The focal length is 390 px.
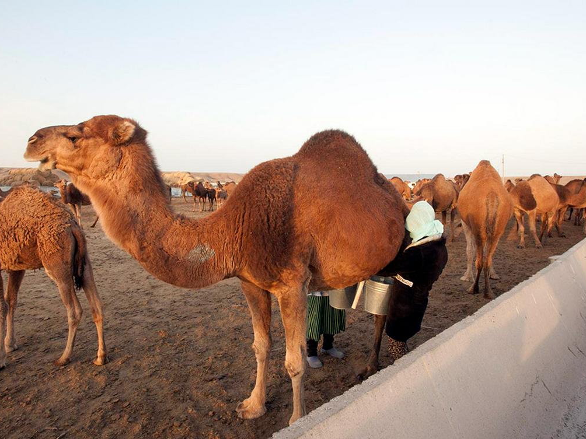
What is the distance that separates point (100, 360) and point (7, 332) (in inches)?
50.0

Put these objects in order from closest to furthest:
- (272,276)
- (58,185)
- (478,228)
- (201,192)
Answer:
(272,276), (478,228), (58,185), (201,192)

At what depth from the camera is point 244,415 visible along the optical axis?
131 inches

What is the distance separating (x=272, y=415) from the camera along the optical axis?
3384 millimetres

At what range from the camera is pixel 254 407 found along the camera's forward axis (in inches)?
133

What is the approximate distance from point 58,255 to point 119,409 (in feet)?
6.42

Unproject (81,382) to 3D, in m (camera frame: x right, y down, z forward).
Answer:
(-2.15, 1.66, 3.92)

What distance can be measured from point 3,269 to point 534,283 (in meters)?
5.73

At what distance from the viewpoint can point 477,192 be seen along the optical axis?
7.44 meters

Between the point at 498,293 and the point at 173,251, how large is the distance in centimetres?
661

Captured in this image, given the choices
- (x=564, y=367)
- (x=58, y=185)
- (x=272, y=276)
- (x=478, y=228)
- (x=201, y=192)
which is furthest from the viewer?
(x=201, y=192)

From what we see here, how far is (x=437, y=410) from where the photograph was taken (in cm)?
211

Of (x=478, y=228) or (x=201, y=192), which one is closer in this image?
(x=478, y=228)

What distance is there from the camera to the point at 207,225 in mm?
2901

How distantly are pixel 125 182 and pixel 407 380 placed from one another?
2.22m

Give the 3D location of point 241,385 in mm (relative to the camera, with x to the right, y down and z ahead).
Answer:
(-523, 1672, 3917)

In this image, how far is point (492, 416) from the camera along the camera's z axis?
8.05 feet

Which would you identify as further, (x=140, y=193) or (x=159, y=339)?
(x=159, y=339)

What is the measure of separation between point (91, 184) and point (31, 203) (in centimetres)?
261

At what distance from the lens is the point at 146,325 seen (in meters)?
5.54

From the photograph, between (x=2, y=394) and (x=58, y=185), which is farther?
(x=58, y=185)

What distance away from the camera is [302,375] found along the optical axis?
123 inches

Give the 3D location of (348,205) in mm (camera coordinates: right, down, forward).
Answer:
(441, -112, 3135)
